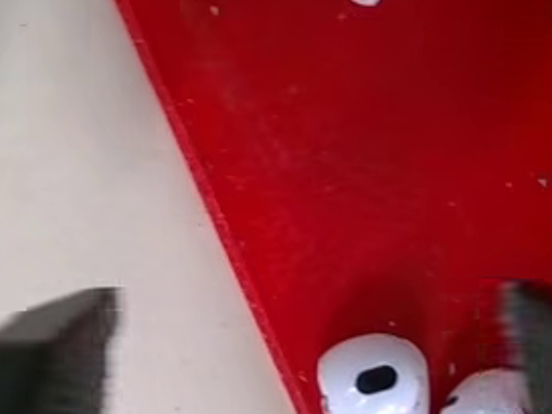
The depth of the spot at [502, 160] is 13.7 centimetres.
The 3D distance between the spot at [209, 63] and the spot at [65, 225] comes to 3.6 centimetres.
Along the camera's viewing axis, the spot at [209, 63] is 13.0 centimetres out.
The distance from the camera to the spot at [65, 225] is 13.4 centimetres.
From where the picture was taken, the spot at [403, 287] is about 13.7 centimetres away.
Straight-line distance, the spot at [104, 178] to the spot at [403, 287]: 5.4 centimetres.
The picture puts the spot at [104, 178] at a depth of 13.4 centimetres.
